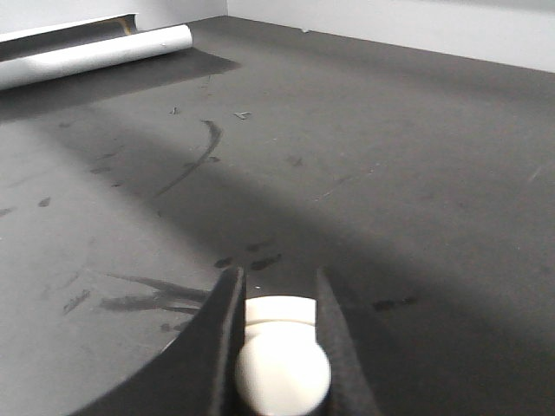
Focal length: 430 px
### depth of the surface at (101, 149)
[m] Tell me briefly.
The depth of the surface at (101, 149) is 0.430 m.

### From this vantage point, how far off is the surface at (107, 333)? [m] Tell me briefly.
The surface at (107, 333) has a depth from the camera of 0.238 m.

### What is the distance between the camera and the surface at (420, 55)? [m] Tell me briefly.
From where the picture was taken, the surface at (420, 55) is about 0.688 m away.

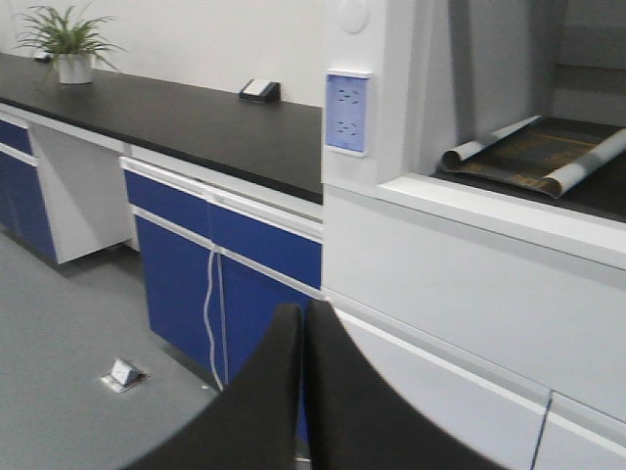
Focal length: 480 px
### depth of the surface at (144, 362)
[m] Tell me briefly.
The depth of the surface at (144, 362) is 1.626 m.

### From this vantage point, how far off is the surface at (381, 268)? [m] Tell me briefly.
The surface at (381, 268) has a depth from the camera of 0.745 m.

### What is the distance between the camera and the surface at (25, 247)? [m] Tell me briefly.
From where the picture was taken, the surface at (25, 247) is about 2.394 m away.

